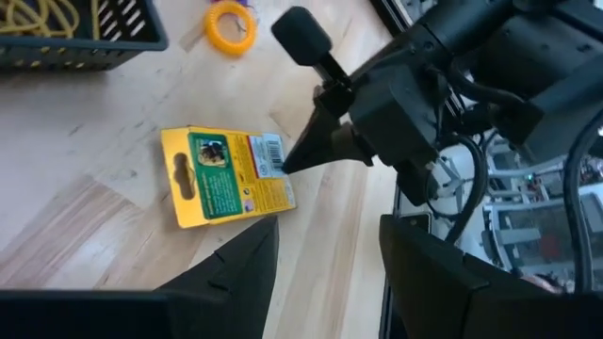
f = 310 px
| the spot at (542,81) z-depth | 16 centimetres |
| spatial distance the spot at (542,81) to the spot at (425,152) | 7 centimetres |
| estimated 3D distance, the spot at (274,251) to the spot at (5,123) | 17 centimetres |
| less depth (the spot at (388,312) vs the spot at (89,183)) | the spot at (89,183) |
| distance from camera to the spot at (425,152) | 19 centimetres |
